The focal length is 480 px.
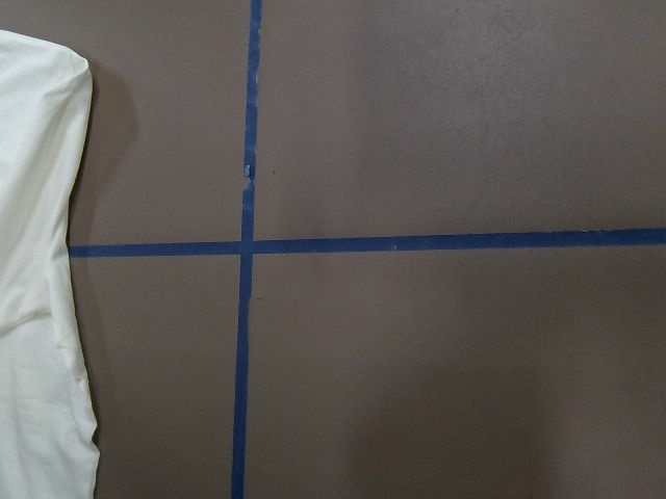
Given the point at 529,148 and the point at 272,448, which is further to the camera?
the point at 272,448

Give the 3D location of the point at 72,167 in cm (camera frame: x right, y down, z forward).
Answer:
(-22.2, -6.8, 40.8)

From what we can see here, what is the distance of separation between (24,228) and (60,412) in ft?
0.522

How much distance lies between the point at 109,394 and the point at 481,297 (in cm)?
29.4

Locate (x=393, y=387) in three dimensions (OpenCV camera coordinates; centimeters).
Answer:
(4.0, 9.4, 32.4)

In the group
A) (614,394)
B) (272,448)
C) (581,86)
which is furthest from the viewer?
(272,448)

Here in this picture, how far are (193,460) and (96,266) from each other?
17.5 cm

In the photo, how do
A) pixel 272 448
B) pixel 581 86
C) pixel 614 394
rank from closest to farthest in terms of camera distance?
pixel 614 394, pixel 581 86, pixel 272 448

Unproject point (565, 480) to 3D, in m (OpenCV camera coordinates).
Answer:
(0.140, 0.142, 0.291)

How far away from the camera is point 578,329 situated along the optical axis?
11.76 inches

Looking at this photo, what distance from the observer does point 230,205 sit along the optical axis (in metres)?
0.371

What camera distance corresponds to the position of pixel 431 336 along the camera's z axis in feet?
1.053

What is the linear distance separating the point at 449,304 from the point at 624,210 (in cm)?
12.2

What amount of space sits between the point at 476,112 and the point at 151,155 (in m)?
0.257

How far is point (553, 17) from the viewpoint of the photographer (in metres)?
0.322

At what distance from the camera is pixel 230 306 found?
14.23 inches

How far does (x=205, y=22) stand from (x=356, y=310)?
266 mm

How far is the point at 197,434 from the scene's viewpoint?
35.7 centimetres

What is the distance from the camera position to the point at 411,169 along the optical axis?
13.24 inches

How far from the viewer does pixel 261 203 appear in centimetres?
36.4

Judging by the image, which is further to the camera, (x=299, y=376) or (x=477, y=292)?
(x=299, y=376)

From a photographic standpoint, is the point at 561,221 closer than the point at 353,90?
Yes

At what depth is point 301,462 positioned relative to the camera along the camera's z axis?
335 millimetres
